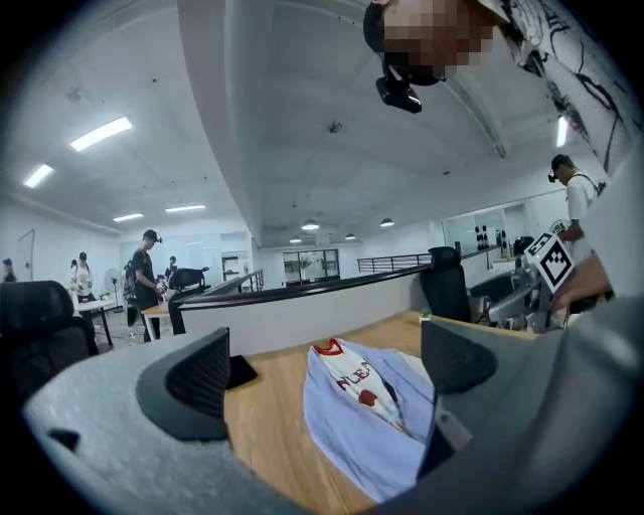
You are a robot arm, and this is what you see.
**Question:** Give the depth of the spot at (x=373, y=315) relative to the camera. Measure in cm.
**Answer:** 83.1 centimeters

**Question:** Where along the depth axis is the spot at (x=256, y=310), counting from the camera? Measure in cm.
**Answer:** 59.7 centimeters

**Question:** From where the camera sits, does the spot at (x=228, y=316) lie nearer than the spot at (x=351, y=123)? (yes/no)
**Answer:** Yes

